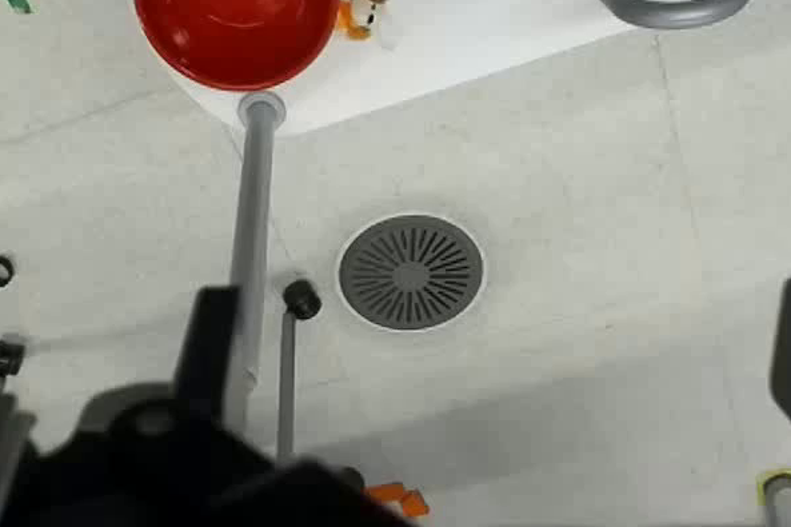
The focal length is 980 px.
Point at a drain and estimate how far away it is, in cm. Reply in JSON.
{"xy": [412, 255], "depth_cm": 152.6}
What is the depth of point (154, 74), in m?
1.36
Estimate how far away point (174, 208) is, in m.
1.48
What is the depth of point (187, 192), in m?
1.47
